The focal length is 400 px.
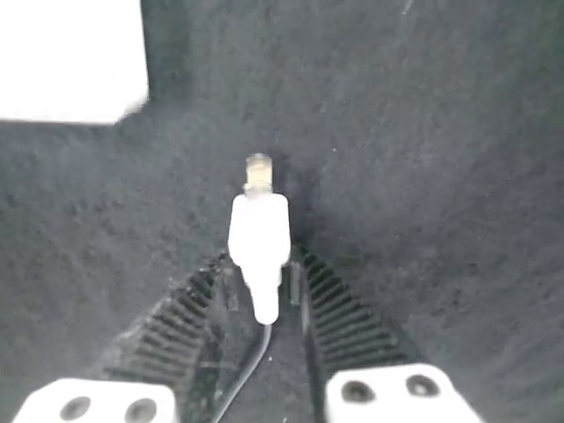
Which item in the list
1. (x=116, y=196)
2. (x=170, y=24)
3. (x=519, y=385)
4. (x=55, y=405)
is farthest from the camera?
(x=519, y=385)

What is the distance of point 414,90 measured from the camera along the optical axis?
3.81 inches

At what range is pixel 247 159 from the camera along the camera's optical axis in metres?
0.11

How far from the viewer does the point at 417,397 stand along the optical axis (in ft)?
0.24

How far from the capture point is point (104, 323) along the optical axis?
0.13 metres

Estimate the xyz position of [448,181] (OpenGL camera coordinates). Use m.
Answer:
(0.046, 0.006, -0.107)

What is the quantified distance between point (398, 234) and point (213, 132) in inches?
2.33

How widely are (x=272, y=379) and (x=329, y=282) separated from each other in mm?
58

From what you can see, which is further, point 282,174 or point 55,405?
point 282,174

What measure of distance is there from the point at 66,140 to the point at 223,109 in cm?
4.2

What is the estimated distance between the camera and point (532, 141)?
4.01 inches

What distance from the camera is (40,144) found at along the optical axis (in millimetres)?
105

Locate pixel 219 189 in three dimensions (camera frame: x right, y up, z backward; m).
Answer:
(-0.016, 0.005, -0.110)

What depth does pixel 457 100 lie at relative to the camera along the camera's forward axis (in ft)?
0.32

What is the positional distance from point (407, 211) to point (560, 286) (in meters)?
0.06

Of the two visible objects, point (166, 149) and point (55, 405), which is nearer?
point (55, 405)

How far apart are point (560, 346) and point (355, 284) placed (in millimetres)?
74

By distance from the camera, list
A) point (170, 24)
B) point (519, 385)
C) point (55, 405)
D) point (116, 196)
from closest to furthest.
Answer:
point (55, 405) < point (170, 24) < point (116, 196) < point (519, 385)

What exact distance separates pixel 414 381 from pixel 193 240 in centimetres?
6.9

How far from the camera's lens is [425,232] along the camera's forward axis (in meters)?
0.11

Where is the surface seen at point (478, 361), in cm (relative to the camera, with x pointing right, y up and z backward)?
(6.8, -5.3, -13.6)

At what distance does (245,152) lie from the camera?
0.344 ft

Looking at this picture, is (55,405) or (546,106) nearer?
(55,405)
